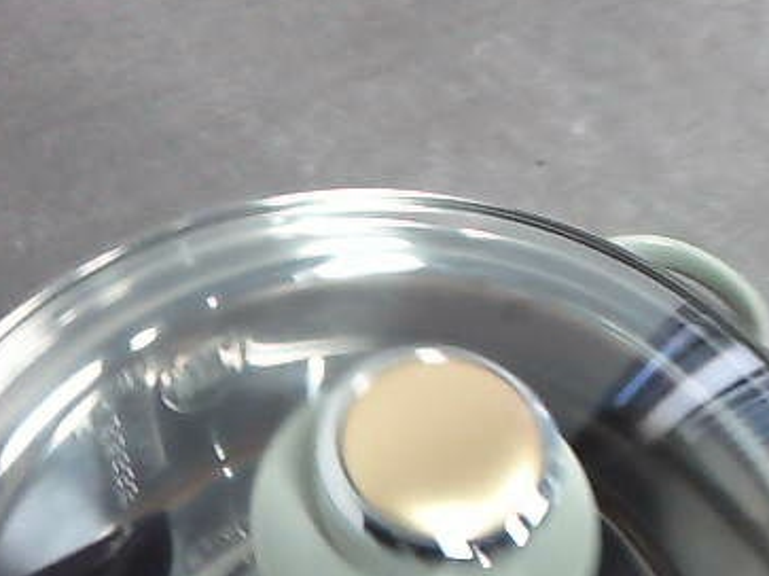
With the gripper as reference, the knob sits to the left.
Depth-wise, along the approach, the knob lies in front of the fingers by 43 mm.
